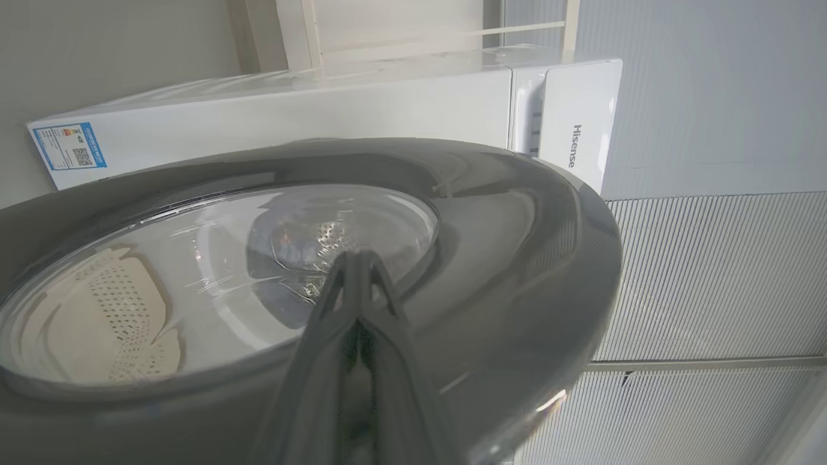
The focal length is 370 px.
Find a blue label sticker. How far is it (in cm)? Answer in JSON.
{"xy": [70, 146], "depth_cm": 53.0}
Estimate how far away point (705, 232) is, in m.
1.11
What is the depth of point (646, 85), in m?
1.01
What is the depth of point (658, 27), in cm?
94.7
